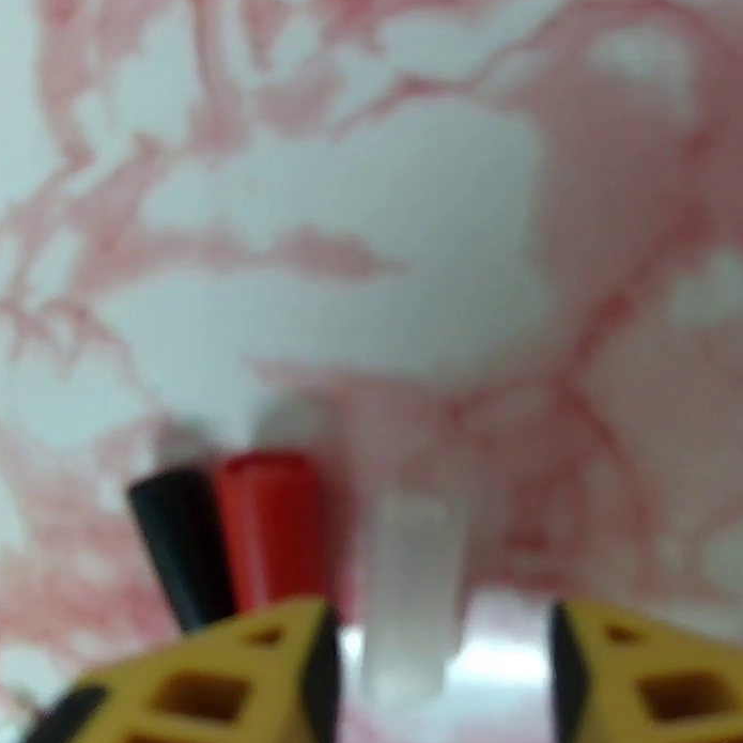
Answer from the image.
how far in front of the tool tip is the red cap located at 267,521, along the approach
Use a full sentence.
Answer:
Moving straight along its axis, the tool tip reaches the level of the red cap located at 267,521 after 2.0 cm.
Give the distance from the end effector fingertips to the pale translucent cap located at 415,593. Use a full sentence.
Answer:
The pale translucent cap located at 415,593 is located 2.5 cm from the end effector's fingertips.
For alignment with the red cap located at 267,521, would you move the gripper left or right? Use a full sentence.
Answer:
To grasp the red cap located at 267,521, the jaws have to slide left.
